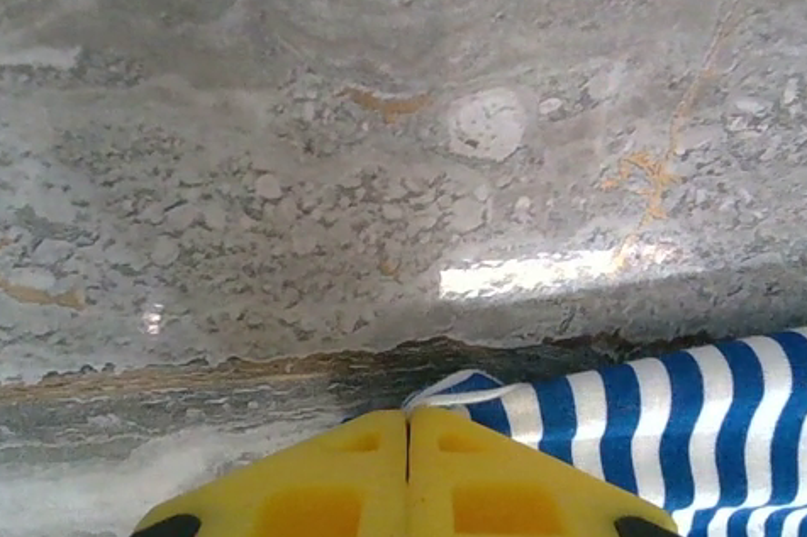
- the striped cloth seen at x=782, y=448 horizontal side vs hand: right
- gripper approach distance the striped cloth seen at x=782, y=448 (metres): 0.01
